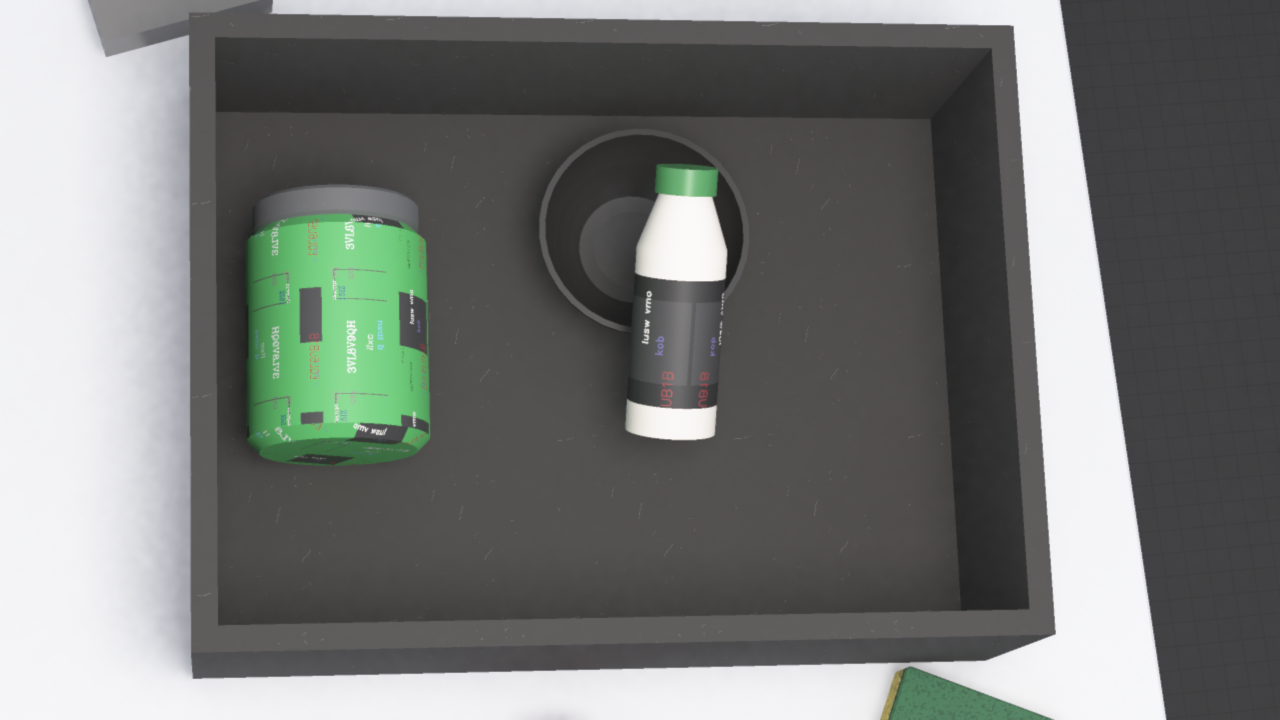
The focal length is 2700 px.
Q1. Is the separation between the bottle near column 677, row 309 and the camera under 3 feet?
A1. no

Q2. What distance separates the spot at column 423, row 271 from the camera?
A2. In camera coordinates, the spot at column 423, row 271 has a depth of 4.3 feet.

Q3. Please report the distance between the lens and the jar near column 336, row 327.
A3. Seen from the camera, the jar near column 336, row 327 lies at a depth of 4.2 feet.

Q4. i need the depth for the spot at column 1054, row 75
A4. The camera sees the spot at column 1054, row 75 at a depth of 4.8 feet.

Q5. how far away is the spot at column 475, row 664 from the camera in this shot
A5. In this image, the depth of the spot at column 475, row 664 is roughly 4.3 feet.

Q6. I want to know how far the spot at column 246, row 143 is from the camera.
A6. The spot at column 246, row 143 lies at roughly 4.5 feet from the camera.

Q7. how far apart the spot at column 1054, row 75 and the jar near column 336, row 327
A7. The segment joining the spot at column 1054, row 75 and the jar near column 336, row 327 has a length of 1.4 feet.

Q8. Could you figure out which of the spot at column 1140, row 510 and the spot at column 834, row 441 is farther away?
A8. Of the spot at column 1140, row 510 and the spot at column 834, row 441, the camera is farther from the spot at column 1140, row 510.

